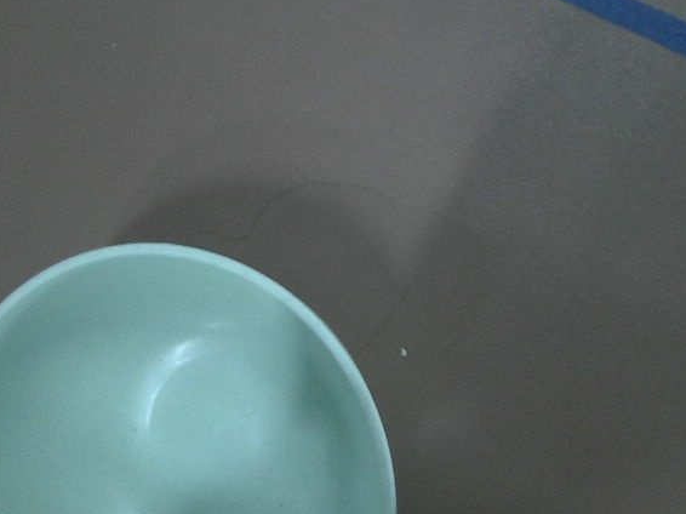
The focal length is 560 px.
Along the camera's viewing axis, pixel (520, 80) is 19.1 centimeters out.
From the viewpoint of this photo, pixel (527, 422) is 19.2 centimeters away.
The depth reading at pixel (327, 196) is 20.1 centimeters.
